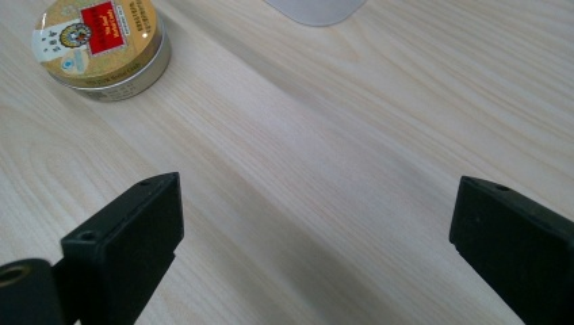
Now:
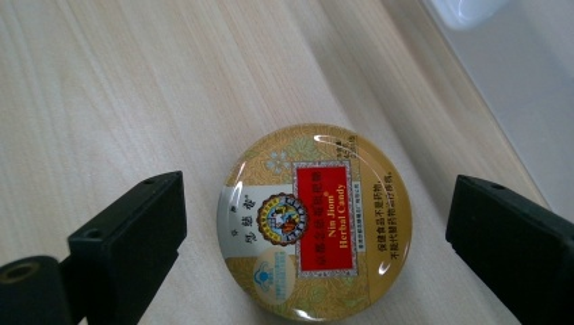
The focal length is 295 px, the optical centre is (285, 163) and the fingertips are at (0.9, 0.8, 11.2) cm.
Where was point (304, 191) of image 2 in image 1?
[87, 19]
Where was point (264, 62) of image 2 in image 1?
out of view
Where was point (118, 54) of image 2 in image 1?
out of view
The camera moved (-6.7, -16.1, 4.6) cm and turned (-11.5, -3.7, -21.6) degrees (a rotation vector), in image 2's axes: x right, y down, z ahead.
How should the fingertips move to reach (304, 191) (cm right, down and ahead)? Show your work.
In image 1: (87, 19)
Lens distortion: small
Corrected for the turn = (87, 19) rotated by (11.5, 3.7, 21.6) degrees = (170, -126)
Shift in y = -126 − 191 = -317 px
Pixels from centre = -126 − 163 = -289 px
Depth = (focal length × move down − pixels from centre × move ahead) ÷ shift = (295 × (-16.1) − (-289) × 4.6) ÷ (-317) = (-4749.5 − (-1329.4)) ÷ (-317) = -3420.1 ÷ (-317) = 10.8 cm
Right of the camera = (x − centre x) × depth ÷ focal length = (304 − 285) × 10.8 ÷ 295 = 0.7 cm
Down from the camera = (y − centre y) × depth ÷ focal length = (191 − 163) × 10.8 ÷ 295 = 1.0 cm
From the fingertips = (right, down, depth) − fingertips = (0.7, 1.0, 10.8) − (0.9, 0.8, 11.2) = (-0.2, 0.2, -0.4) cm
If I closed now, would that point be between the fingertips? yes
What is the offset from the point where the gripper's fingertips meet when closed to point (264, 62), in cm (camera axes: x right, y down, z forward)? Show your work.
In image 1: out of view, so can't triangulate
Estimated depth ≈ 13.7 cm
Right of the camera = (x − centre x) × depth ÷ focal length = (264 − 285) × 13.7 ÷ 295 = -1.0 cm
Down from the camera = (y − centre y) × depth ÷ focal length = (62 − 163) × 13.7 ÷ 295 = -4.7 cm
From the fingertips = (right, down, depth) − fingertips = (-1.0, -4.7, 13.7) − (0.9, 0.8, 11.2) = (-1.9, -5.5, 2.5) cm
If I closed now, would that point be between the fingertips? no
